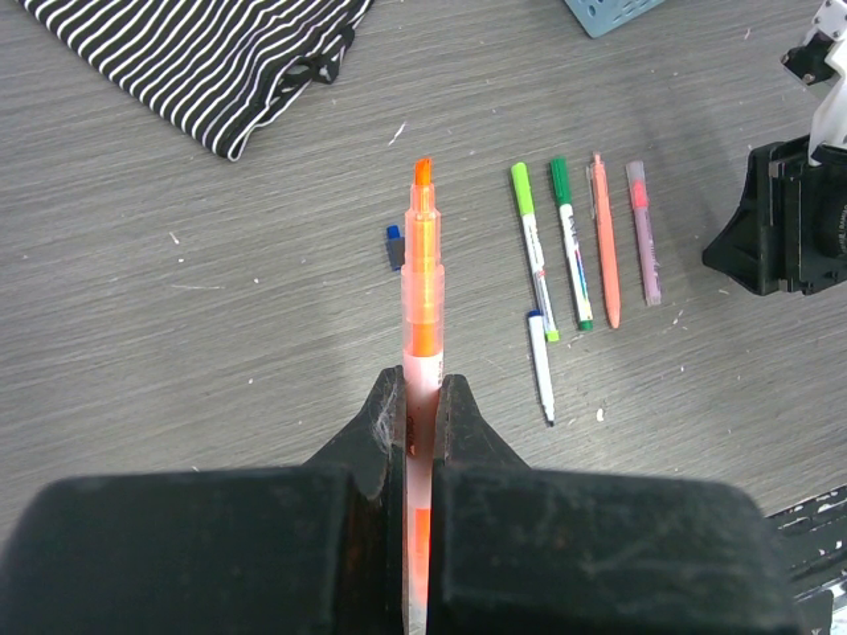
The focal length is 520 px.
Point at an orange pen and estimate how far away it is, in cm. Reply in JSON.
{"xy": [598, 179], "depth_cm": 41.7}
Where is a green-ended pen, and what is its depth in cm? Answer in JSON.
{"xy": [557, 166], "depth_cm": 41.1}
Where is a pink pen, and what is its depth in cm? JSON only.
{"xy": [633, 168], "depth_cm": 42.3}
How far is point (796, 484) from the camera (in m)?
0.405
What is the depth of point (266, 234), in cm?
38.4
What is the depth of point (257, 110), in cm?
37.7
